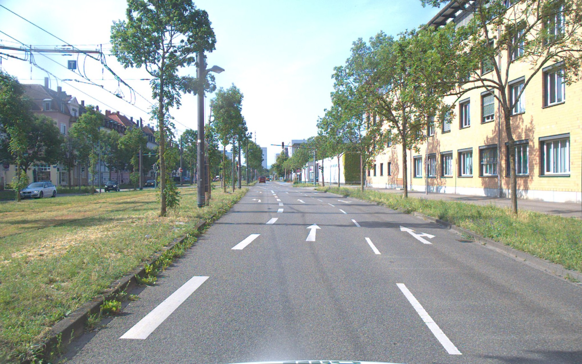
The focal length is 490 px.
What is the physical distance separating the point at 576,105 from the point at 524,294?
2029 centimetres

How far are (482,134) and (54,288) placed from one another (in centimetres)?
3222

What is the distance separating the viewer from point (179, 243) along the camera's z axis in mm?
10547

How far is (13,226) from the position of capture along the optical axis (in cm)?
1587

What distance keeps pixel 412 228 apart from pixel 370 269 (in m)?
8.08

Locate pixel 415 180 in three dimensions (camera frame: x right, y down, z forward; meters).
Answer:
(11.91, 0.13, 48.75)

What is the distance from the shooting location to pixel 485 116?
33.9 metres

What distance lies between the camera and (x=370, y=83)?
98.0 ft

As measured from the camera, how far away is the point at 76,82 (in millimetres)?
21936

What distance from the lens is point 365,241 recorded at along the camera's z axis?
12.8 meters

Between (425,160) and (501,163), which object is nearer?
(501,163)

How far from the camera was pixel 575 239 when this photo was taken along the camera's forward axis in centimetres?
994

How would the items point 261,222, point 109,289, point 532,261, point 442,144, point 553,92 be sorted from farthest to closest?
point 442,144 → point 553,92 → point 261,222 → point 532,261 → point 109,289

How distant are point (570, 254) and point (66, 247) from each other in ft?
32.0

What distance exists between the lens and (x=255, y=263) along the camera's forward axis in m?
9.03

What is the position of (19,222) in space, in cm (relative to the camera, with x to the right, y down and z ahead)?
(-963, 145, 1705)

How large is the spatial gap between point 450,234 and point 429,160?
3194cm

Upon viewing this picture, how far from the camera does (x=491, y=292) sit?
705 cm

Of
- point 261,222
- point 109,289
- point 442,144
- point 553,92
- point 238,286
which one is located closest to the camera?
point 109,289

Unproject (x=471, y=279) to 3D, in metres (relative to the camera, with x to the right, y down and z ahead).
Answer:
(2.87, 1.56, 7.99)

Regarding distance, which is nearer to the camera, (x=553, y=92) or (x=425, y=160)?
(x=553, y=92)

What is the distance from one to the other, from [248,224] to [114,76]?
11.8m

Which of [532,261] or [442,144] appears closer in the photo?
[532,261]
